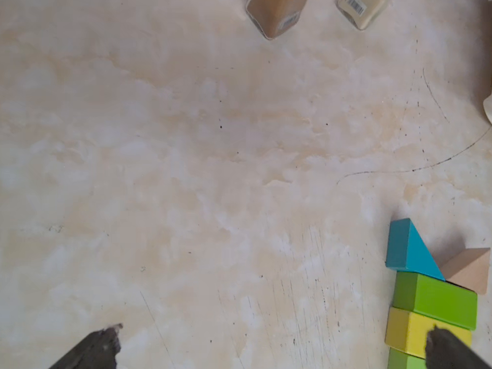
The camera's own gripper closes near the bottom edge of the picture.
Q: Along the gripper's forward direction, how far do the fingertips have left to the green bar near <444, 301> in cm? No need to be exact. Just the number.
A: 13
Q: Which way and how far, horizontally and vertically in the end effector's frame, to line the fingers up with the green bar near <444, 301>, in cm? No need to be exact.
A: 15 to the right, then 13 down
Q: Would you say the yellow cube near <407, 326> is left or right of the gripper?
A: right
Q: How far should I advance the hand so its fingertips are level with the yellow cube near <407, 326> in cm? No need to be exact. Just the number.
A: 12
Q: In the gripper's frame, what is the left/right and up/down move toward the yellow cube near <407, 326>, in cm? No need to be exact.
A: 11 to the right, then 14 down
